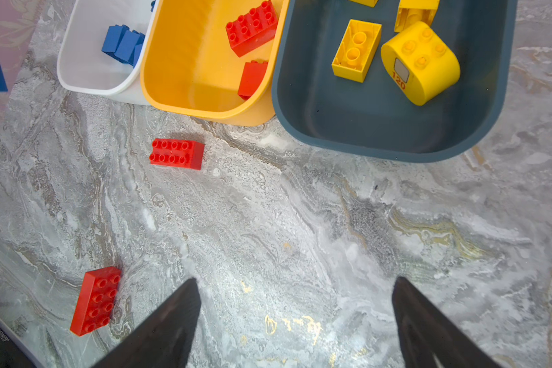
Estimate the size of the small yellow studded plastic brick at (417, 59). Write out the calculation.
True span ≈ 5.9 cm
Opposite edges: (399, 33), (441, 92)
Span in the image = √((441 - 399)² + (92 - 33)²) = 72 px
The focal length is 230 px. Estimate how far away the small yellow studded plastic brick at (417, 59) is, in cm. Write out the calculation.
Distance from the camera = focal length · true span / span in the image = 230 · 5.9 / 72 = 18.8 cm
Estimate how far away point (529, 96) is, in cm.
19.2
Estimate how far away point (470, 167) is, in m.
0.197
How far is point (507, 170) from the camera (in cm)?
18.9
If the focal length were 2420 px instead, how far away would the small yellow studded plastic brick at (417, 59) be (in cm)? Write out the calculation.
Distance from the camera = focal length · true span / span in the image = 2420 · 5.9 / 72 = 198.3 cm
